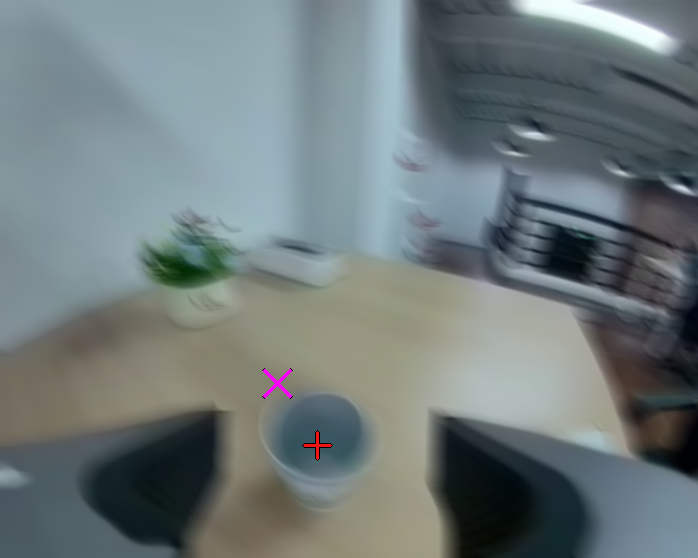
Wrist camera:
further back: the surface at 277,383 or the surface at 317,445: surface at 277,383
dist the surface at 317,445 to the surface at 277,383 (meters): 0.122
